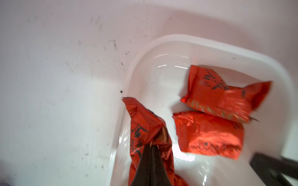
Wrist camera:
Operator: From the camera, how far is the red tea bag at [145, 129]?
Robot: ~91 millimeters
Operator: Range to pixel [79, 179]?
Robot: ~190 millimeters
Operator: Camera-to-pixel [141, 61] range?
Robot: ~164 millimeters
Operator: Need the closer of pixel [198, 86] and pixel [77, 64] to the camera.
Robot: pixel [198, 86]
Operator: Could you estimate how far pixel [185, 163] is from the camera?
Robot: ~171 millimeters
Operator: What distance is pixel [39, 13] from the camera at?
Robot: ~170 millimeters
